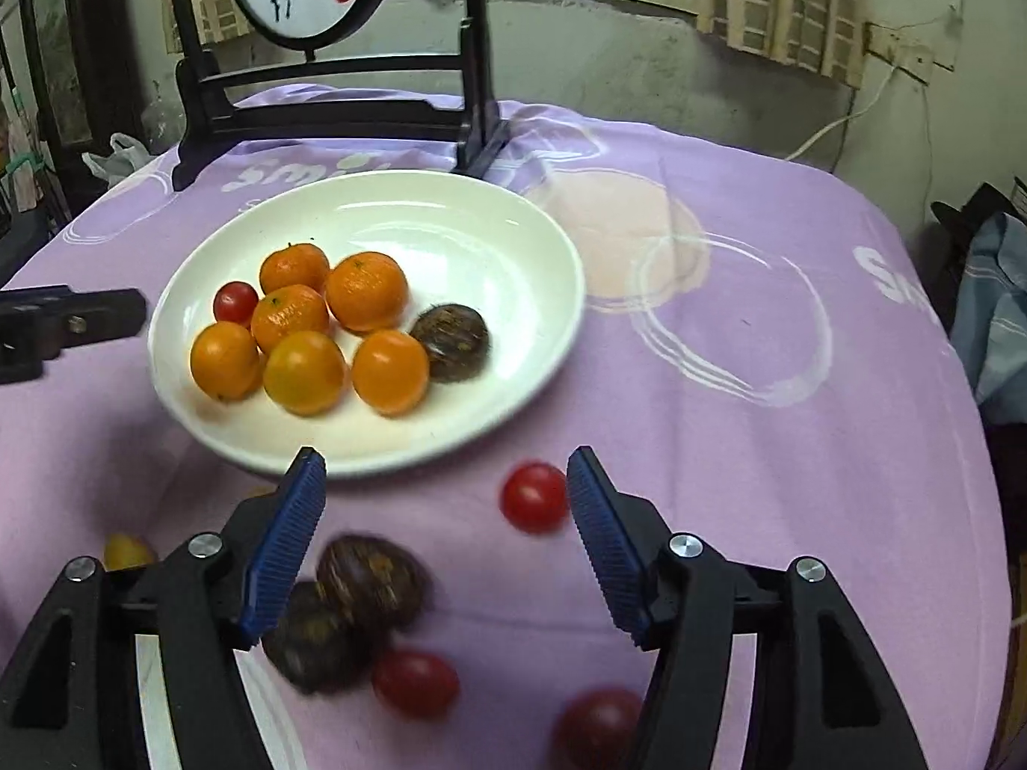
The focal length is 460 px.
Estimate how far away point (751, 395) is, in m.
0.206
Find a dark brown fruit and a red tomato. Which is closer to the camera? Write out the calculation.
Dark brown fruit: at (449, 340), depth ≈ 22.3 cm
Red tomato: at (237, 303), depth ≈ 25.0 cm
Depths: 22.3 < 25.0
Answer: dark brown fruit
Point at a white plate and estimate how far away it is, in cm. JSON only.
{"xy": [519, 291], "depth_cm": 26.9}
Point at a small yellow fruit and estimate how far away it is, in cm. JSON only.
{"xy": [127, 552], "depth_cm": 15.3}
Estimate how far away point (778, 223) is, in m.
0.303
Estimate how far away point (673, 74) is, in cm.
75.6
